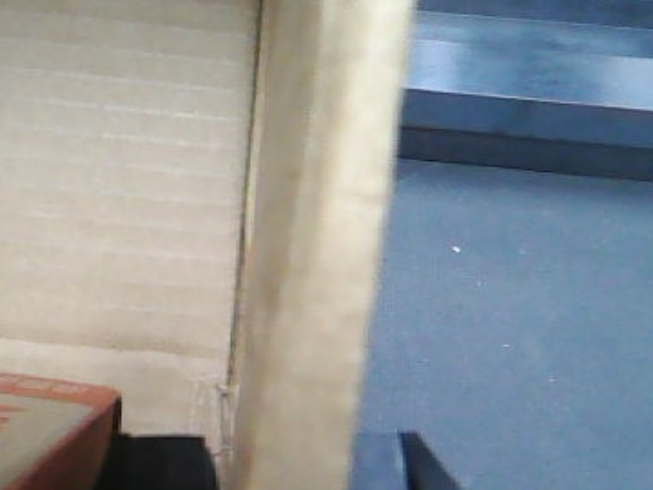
### Depth to the surface at (305, 39), please. [millimeters]
~84 mm

### Depth to the surface at (419, 449), please. [millimeters]
~99 mm

### Depth to the surface at (126, 298), please. [millimeters]
~251 mm

### Depth to the surface at (590, 356), please. [millimeters]
~638 mm

